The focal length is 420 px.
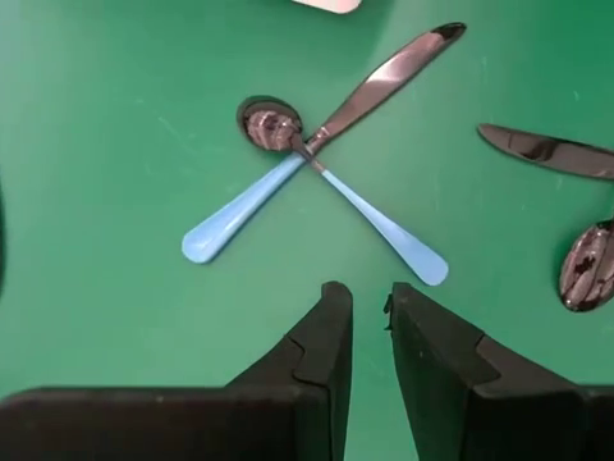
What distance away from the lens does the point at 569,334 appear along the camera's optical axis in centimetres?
22.5

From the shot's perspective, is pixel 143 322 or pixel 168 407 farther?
pixel 143 322

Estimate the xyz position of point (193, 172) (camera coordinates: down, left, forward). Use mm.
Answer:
(-38, 73, 273)

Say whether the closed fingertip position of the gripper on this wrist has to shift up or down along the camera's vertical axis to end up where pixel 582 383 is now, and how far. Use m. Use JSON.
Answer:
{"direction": "down", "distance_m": 0.064}

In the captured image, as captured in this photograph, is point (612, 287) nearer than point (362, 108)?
Yes

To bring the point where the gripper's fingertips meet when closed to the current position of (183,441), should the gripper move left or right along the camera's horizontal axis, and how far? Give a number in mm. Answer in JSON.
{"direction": "left", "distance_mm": 27}

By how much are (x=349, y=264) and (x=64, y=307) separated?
7.13 inches

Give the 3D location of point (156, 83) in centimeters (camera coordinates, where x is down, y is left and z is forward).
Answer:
(-10.0, 10.2, 28.9)

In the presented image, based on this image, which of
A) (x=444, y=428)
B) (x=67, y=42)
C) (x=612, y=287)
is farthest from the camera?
(x=67, y=42)

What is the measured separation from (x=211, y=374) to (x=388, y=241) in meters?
0.131

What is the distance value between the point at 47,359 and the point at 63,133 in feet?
0.485

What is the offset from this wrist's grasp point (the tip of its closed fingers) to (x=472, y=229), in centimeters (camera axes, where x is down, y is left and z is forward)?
(-2.1, -8.3, 13.5)

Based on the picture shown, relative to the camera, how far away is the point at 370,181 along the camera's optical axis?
0.257 meters

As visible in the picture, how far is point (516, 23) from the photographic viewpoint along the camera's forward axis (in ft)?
0.867

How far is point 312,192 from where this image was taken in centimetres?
26.0

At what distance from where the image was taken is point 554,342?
0.225 m

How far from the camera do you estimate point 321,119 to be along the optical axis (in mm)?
269

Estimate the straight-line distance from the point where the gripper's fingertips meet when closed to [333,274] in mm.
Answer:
141

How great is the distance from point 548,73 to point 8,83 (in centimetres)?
36.8

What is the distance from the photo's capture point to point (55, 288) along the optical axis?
270 mm

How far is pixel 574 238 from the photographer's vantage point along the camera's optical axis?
23.4 cm

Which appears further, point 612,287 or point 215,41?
point 215,41

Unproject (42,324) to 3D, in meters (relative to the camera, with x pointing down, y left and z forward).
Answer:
(0.059, 0.165, 0.267)

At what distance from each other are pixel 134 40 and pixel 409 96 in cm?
19.6

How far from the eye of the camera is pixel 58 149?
28.8cm

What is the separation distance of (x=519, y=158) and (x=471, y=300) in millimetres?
93

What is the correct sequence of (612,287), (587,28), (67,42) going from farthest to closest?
(67,42), (587,28), (612,287)
